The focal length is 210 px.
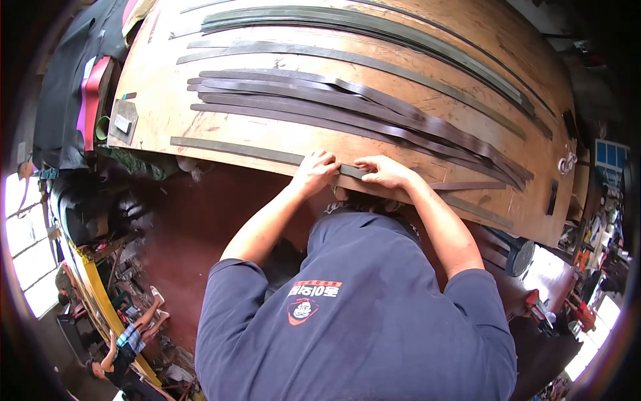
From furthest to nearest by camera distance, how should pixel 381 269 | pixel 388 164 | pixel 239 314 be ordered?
pixel 388 164, pixel 381 269, pixel 239 314

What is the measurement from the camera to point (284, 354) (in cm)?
16.8

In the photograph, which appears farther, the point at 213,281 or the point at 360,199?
the point at 360,199

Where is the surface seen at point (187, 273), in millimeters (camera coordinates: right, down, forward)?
(-1529, 763, 1849)

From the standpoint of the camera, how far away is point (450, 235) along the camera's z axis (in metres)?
0.33

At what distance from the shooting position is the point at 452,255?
1.097ft

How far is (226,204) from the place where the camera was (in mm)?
1613

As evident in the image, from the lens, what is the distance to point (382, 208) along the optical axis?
1.32 meters

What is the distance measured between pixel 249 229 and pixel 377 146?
0.39m

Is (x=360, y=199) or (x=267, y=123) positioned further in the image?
(x=360, y=199)

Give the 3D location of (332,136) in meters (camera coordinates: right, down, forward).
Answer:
(0.023, -0.185, 0.533)

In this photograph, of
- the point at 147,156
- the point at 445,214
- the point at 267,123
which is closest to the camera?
the point at 445,214

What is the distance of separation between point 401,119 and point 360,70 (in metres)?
0.18

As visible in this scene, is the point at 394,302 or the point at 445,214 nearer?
the point at 394,302

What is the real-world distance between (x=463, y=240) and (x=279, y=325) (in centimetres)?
34.0

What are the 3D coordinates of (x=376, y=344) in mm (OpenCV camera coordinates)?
(55, 146, 175)

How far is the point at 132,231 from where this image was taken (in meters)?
1.64

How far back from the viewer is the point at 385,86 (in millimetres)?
486

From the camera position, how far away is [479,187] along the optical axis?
0.56 m

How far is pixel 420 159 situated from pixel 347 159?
213 millimetres

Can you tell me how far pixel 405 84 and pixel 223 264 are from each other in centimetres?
63.7

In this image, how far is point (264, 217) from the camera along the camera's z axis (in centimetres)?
42.4

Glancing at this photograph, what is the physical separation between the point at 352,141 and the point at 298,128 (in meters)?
0.15
